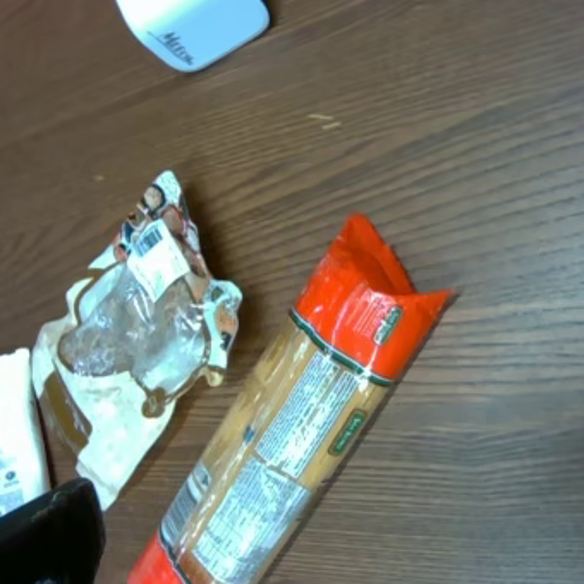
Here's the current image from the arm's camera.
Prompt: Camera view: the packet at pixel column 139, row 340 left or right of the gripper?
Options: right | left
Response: left

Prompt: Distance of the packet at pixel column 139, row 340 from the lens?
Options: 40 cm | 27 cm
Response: 40 cm

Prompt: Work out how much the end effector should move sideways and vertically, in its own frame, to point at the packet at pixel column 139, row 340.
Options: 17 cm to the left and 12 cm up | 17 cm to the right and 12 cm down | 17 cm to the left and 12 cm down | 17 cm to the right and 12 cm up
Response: 17 cm to the left and 12 cm down

